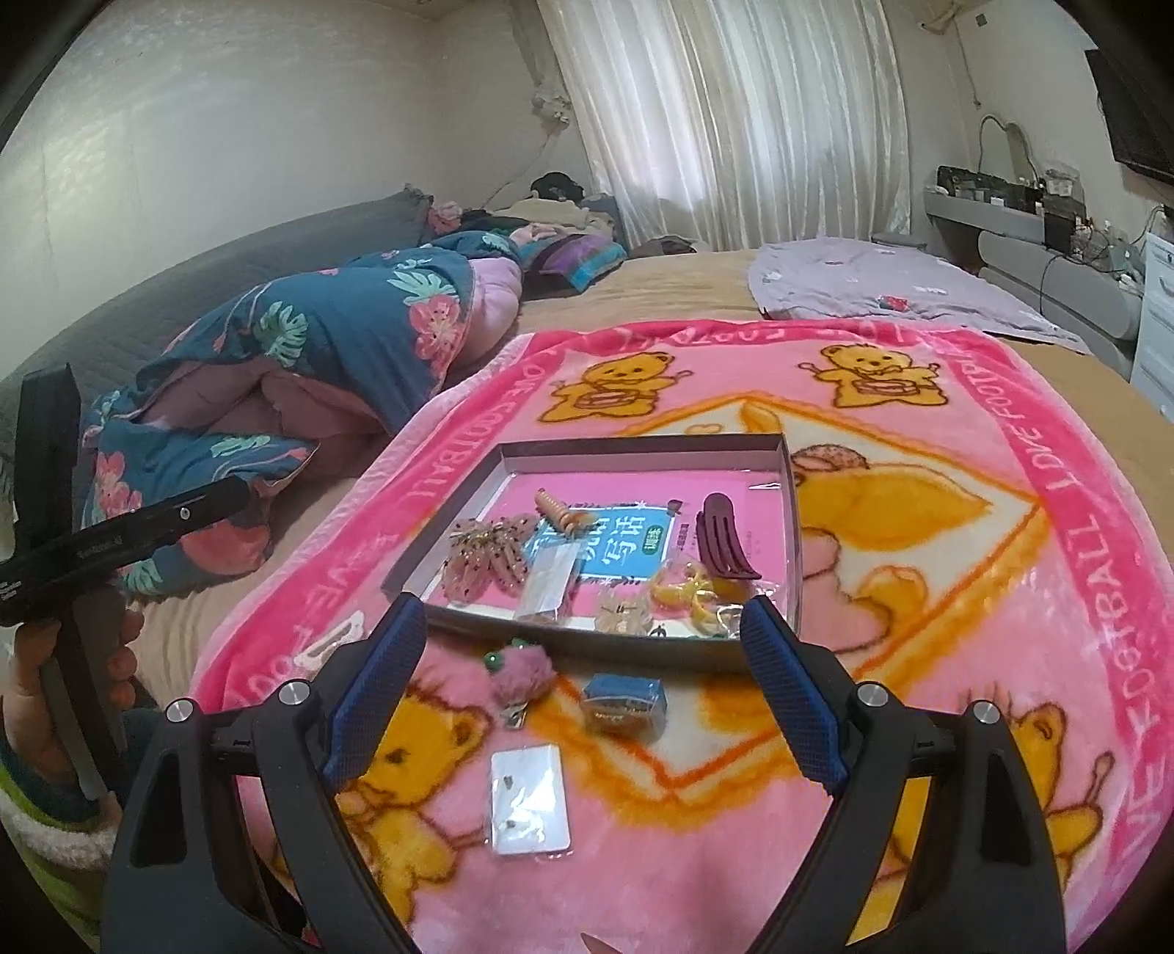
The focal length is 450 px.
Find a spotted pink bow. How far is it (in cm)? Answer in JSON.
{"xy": [489, 562], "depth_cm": 35.9}
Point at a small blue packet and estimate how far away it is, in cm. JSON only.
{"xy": [626, 701], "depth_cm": 22.3}
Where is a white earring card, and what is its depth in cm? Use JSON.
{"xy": [530, 800], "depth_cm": 19.2}
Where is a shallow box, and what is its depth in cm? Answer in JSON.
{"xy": [470, 489], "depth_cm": 44.8}
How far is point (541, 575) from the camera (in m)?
0.332
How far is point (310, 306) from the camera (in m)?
0.514
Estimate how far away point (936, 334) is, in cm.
56.5
